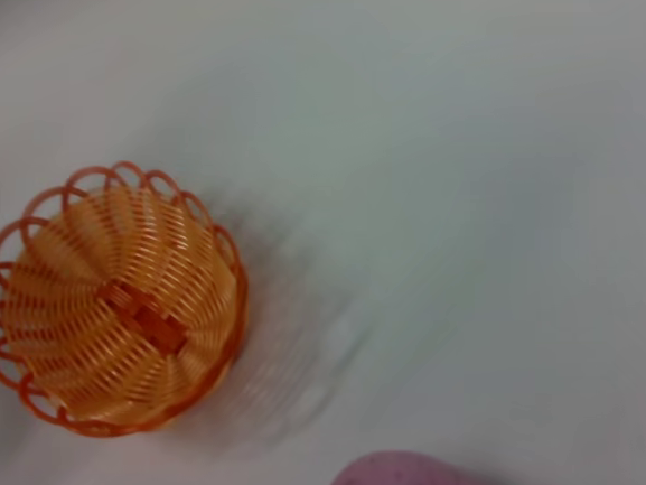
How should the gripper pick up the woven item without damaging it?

Grip its side gently, since squeezing too hard could bend the weave or the thin loops.

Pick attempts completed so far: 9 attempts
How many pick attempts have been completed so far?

So far, 9 attempts have been completed.

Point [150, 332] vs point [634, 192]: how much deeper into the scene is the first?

about 2 inches

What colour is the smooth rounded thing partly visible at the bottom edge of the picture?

Pink

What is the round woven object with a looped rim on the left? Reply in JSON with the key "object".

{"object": "basket"}

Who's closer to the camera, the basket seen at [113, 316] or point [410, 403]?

point [410, 403]

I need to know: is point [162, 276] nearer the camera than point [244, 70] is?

yep

